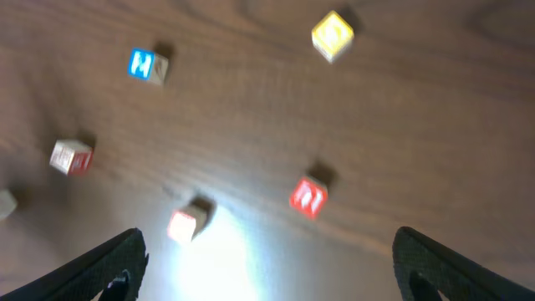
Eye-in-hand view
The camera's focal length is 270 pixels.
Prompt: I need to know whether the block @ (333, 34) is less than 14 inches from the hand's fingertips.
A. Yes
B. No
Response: A

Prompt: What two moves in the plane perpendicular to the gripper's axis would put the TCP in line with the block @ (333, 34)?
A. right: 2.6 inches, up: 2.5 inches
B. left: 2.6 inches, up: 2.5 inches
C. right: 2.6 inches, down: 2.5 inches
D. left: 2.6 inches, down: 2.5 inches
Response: A

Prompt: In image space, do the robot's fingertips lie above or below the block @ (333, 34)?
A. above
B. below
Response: B

